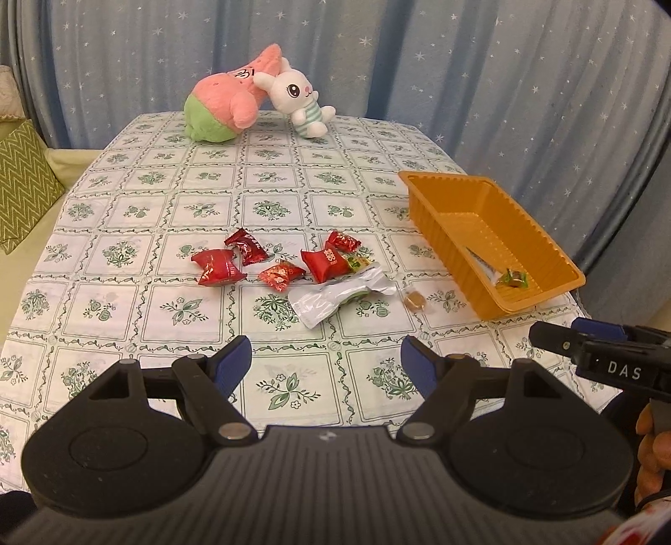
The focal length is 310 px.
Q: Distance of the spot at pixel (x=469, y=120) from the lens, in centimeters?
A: The spot at pixel (x=469, y=120) has a depth from the camera of 85.5 centimeters.
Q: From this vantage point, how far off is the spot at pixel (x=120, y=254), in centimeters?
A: Looking through the camera, the spot at pixel (x=120, y=254) is about 33.2 centimeters away.
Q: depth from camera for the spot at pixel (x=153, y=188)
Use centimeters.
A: The depth of the spot at pixel (x=153, y=188) is 42.8 centimeters.
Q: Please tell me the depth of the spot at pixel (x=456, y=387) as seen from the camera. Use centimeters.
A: The spot at pixel (x=456, y=387) has a depth from the camera of 7.7 centimeters.
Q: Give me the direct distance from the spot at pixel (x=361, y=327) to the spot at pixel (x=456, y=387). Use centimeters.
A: A straight line from the spot at pixel (x=361, y=327) to the spot at pixel (x=456, y=387) would be 24.6 centimeters long.
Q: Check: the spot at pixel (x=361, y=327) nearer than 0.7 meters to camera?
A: yes
